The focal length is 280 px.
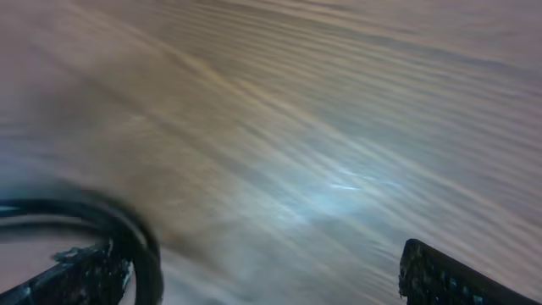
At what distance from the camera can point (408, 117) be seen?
240 millimetres

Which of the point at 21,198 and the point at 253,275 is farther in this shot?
the point at 21,198

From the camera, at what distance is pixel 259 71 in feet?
0.903

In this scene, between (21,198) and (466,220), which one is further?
(21,198)

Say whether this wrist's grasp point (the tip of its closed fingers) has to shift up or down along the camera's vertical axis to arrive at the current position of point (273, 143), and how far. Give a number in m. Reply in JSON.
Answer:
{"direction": "up", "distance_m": 0.042}

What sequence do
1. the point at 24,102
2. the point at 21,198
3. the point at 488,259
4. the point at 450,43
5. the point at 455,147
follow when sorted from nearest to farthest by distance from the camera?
1. the point at 488,259
2. the point at 455,147
3. the point at 450,43
4. the point at 21,198
5. the point at 24,102

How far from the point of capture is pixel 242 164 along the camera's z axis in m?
0.254

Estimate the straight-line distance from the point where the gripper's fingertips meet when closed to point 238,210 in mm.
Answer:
152

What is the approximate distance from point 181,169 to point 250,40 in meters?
0.150

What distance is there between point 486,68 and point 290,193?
0.674 feet

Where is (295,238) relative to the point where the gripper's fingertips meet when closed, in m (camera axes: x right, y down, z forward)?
(0.022, 0.038, 0.135)

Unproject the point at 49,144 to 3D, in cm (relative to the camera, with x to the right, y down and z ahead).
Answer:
(-23.9, -0.8, 29.6)

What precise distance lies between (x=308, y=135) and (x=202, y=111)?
108 mm

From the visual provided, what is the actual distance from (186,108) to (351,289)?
0.222 meters

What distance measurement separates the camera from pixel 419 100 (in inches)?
9.53

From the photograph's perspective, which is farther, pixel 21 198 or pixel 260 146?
pixel 21 198

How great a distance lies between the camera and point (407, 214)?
0.221 m

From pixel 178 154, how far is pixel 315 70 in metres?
0.156

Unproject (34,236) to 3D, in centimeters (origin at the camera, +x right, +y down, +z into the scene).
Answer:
(-23.4, 8.5, 27.1)

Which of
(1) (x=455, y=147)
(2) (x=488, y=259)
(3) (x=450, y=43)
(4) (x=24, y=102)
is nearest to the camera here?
(2) (x=488, y=259)

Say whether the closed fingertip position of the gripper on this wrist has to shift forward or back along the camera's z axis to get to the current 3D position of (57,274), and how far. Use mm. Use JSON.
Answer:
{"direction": "back", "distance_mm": 31}

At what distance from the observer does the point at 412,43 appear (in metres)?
0.257

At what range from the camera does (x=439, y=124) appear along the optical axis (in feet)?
0.768

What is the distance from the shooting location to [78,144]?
0.289m

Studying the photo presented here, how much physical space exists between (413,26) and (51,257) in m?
0.413

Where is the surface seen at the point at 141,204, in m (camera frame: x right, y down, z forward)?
(-0.122, 0.051, 0.260)

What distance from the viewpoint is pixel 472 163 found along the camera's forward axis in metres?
0.222
